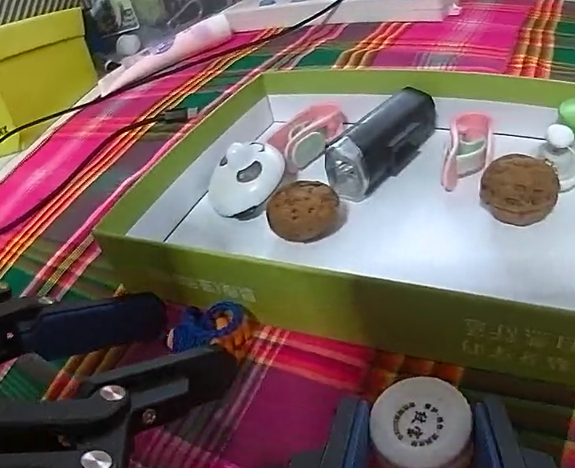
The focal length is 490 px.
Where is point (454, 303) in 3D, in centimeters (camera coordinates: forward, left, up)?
(12.3, -4.4, -1.8)

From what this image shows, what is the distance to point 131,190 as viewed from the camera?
0.213 meters

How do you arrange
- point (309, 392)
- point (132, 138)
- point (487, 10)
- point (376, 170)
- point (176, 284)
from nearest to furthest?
point (309, 392) < point (176, 284) < point (376, 170) < point (132, 138) < point (487, 10)

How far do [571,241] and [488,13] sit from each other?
13.06 inches

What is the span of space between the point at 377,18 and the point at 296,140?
9.99 inches

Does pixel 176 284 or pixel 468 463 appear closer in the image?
pixel 468 463

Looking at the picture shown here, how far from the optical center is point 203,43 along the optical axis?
0.476 m

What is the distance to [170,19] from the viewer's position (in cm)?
59.4

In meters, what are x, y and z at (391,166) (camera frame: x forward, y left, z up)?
(0.221, -0.047, 0.031)

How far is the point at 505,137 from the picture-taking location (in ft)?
0.758

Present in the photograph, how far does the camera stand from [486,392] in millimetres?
133

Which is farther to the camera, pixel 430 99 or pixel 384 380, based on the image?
pixel 430 99

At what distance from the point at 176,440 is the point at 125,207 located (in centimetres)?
10.3

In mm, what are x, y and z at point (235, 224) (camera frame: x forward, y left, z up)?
(231, 25, 5)

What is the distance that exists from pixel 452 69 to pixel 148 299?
0.808 ft

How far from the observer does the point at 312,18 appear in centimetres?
45.0

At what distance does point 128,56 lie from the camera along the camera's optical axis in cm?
59.4

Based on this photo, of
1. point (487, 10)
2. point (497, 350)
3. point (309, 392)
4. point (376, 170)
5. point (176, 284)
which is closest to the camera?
point (497, 350)

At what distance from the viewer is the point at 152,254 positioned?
180 millimetres

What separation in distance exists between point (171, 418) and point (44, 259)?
181 mm

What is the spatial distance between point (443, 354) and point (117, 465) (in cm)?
9.9

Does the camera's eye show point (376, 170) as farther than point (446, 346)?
Yes

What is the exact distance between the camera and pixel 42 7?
453 millimetres
